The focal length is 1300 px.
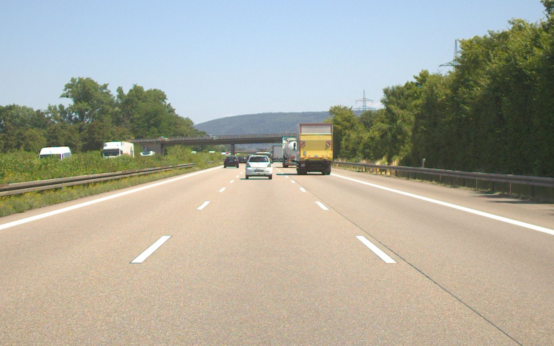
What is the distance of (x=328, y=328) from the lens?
1138 cm

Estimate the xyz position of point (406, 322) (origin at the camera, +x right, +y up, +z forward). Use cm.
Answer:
(118, -134, 1175)

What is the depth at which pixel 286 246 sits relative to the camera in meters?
21.2

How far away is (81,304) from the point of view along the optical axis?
13049mm

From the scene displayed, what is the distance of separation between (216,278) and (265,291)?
1626 millimetres

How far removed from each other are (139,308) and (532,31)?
55341 millimetres

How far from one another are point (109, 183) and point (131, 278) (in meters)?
35.2

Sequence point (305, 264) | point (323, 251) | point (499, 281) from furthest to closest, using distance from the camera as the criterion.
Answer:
point (323, 251)
point (305, 264)
point (499, 281)

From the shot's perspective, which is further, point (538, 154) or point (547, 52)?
point (538, 154)

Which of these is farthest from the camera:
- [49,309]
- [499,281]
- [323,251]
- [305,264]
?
[323,251]

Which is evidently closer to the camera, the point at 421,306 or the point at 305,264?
the point at 421,306

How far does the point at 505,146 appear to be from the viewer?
68.6 meters

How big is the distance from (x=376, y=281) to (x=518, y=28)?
58.8m

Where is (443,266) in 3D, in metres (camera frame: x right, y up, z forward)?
(2.29, -1.27, 17.80)

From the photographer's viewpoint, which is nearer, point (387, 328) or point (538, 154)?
point (387, 328)

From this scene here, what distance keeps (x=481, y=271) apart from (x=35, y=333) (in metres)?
7.71

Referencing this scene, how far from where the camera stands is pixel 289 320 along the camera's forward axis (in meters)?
12.0

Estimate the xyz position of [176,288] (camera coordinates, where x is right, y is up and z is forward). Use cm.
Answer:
(-114, -130, 1469)

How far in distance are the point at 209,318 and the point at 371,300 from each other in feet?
7.38

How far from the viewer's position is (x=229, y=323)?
11659 millimetres

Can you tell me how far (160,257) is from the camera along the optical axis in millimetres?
19004

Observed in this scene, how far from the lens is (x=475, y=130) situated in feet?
253

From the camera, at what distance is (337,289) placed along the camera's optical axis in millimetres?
14667
